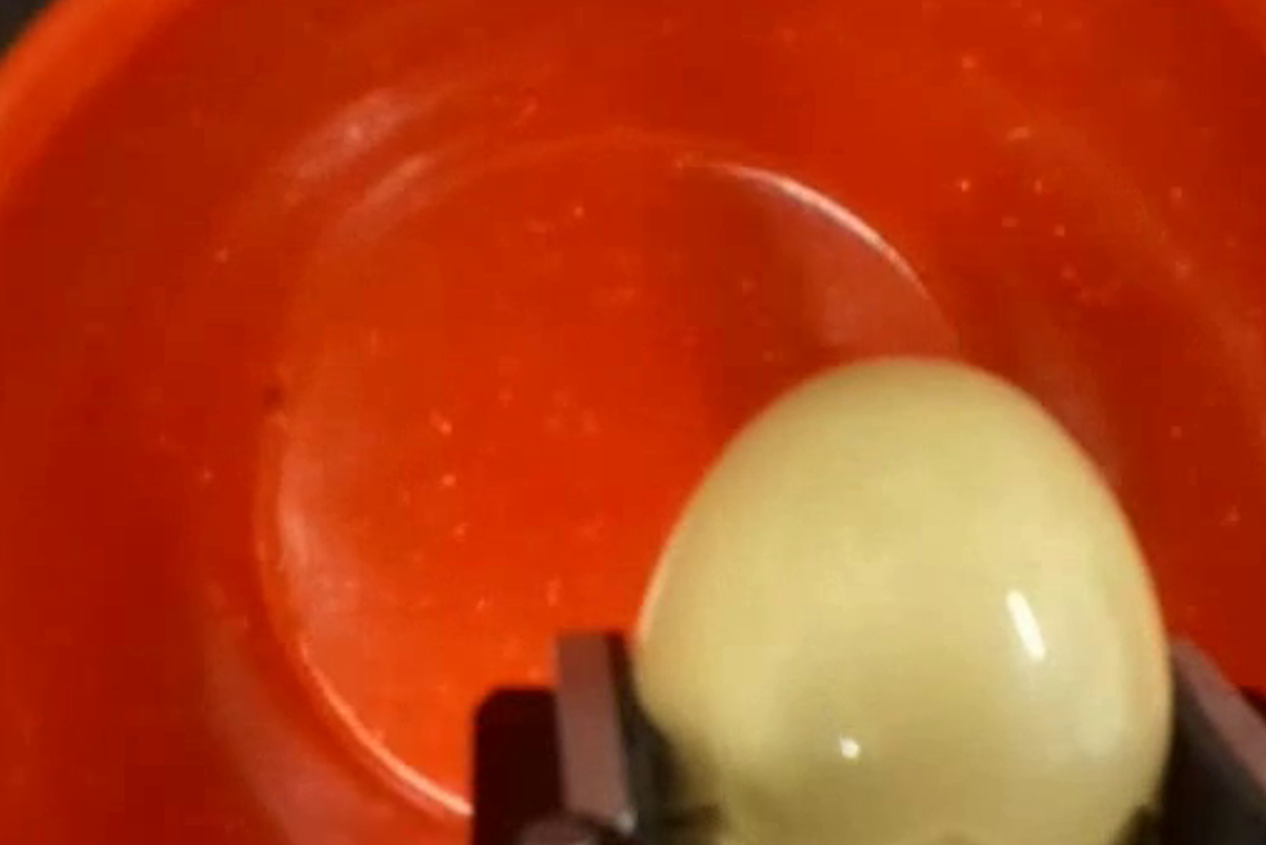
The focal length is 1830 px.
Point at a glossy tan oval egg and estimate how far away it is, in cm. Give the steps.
Location: (895, 594)
Edges: (684, 808), (1171, 690)
Size in pixels = √((1171 - 684)² + (808 - 690)²) = 501 px
Actual size ≈ 4.1 cm
Depth = focal length · actual size / size in pixels = 1830 · 4.1 / 501 = 15.0 cm
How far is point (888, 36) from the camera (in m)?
0.190
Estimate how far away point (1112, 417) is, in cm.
21.5
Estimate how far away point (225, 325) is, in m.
0.206
